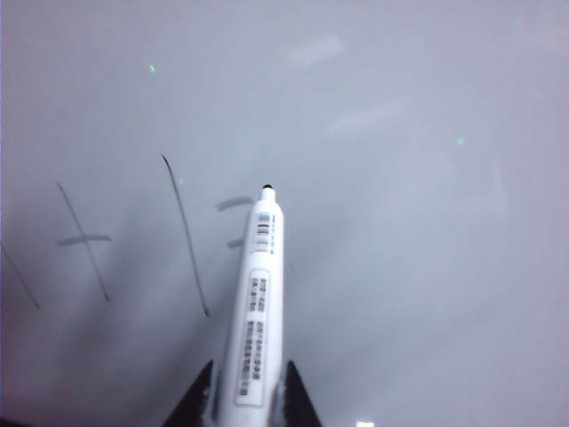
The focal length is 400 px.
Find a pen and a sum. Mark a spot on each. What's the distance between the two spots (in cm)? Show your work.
Pen: pixel (256, 310), depth ≈ 10.7 cm
Sum: pixel (86, 238), depth ≈ 31.3 cm
Difference across the image ≈ 14.8 cm
Depth difference = 31.3 - 10.7 = 20.6 cm
Total distance = sqrt(difference across the image^2 + depth difference^2) = sqrt(14.8^2 + 20.6^2) = 25.4 cm
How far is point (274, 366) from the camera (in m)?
0.094
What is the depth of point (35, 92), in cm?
26.6
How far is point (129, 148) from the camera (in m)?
0.257
